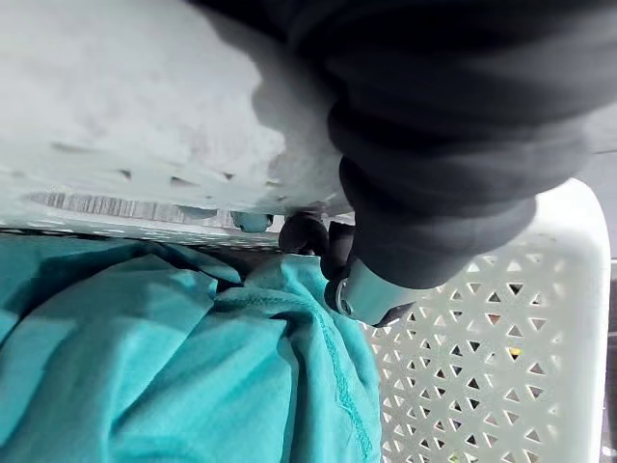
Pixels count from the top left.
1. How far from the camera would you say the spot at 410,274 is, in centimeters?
6.8 centimeters.
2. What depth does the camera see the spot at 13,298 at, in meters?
The camera is 0.100 meters from the spot at 13,298.
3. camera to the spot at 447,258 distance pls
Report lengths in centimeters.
It's about 6.2 centimeters away.
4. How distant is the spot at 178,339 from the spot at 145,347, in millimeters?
10 millimeters or so.
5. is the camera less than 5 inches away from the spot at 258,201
yes
